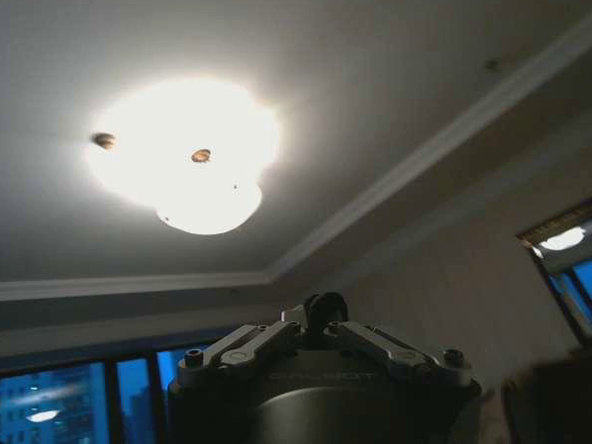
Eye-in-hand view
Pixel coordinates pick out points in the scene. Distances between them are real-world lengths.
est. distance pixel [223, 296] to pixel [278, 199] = 194 cm
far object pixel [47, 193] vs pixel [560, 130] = pixel [560, 130]
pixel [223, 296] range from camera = 453 cm
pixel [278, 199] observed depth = 307 cm
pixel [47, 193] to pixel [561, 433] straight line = 391 cm
